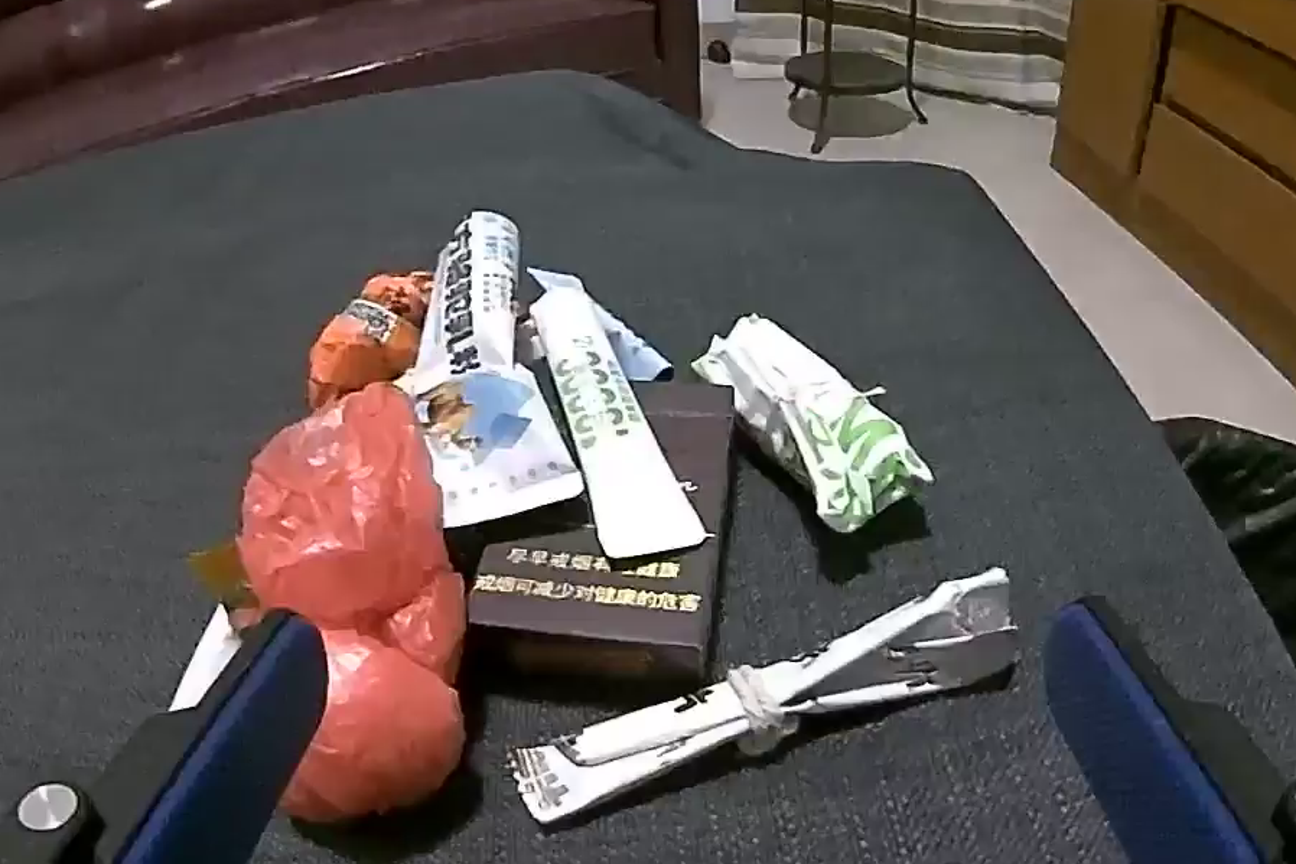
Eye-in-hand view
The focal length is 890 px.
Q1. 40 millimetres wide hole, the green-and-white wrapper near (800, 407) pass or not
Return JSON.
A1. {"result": true}

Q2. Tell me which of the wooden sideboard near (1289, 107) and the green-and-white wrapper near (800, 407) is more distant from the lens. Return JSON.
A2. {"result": "wooden sideboard"}

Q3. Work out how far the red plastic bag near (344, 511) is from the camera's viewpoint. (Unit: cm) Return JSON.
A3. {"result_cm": 17}

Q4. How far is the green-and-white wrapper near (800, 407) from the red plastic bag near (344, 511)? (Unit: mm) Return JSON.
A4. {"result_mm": 117}

